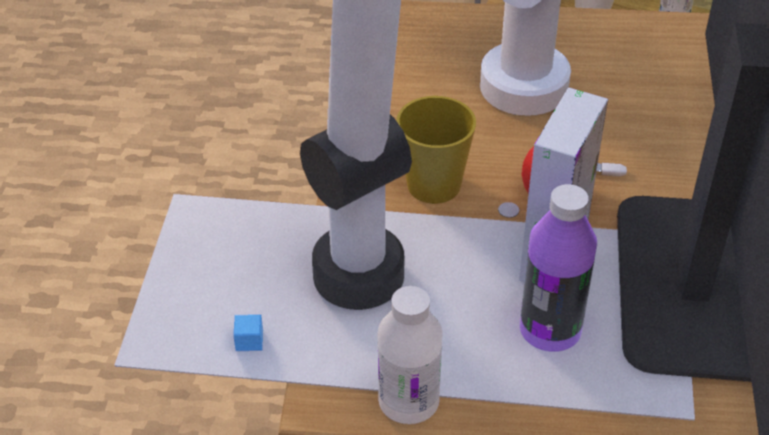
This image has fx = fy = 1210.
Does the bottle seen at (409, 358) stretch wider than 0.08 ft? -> Yes.
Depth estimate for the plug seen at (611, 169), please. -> 4.1 ft.
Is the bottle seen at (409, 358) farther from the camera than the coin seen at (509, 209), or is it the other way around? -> The coin.
